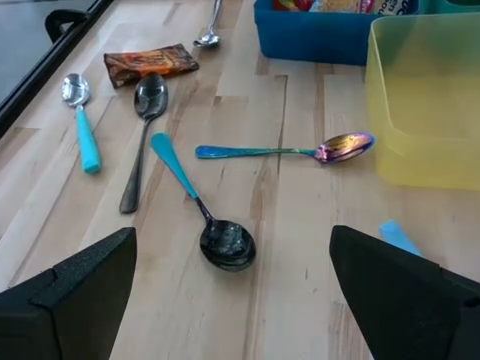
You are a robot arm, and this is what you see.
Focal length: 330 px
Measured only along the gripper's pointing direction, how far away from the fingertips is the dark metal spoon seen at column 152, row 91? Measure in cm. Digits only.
31.4
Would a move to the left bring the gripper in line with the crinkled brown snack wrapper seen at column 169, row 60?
Yes
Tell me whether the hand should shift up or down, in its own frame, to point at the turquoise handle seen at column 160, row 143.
down
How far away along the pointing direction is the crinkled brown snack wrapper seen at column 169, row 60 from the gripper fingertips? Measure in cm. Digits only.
39.7
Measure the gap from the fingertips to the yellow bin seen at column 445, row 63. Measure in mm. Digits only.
405
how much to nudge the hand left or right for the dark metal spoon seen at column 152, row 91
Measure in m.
0.076 to the left
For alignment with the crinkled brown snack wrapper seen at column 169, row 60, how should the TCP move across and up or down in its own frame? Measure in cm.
6.2 to the left, then 6.2 up
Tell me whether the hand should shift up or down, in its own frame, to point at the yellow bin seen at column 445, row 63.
up
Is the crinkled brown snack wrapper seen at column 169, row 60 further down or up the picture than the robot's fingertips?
Up
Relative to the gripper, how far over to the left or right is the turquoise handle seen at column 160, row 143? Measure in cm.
6.1 to the left
